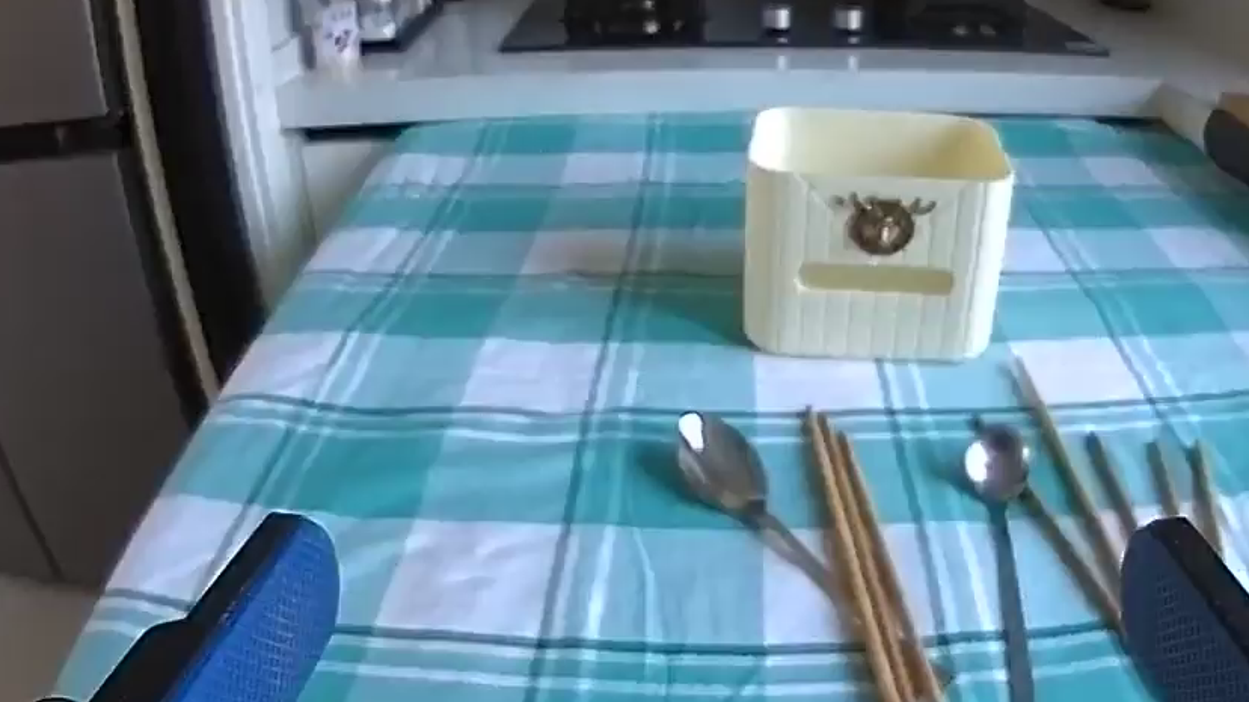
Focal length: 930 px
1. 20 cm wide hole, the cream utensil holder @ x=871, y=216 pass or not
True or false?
true
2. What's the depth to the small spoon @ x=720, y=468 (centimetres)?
47.5 cm
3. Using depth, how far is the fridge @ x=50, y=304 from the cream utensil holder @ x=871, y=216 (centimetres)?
107.8 cm
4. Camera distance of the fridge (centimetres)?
99.6 cm
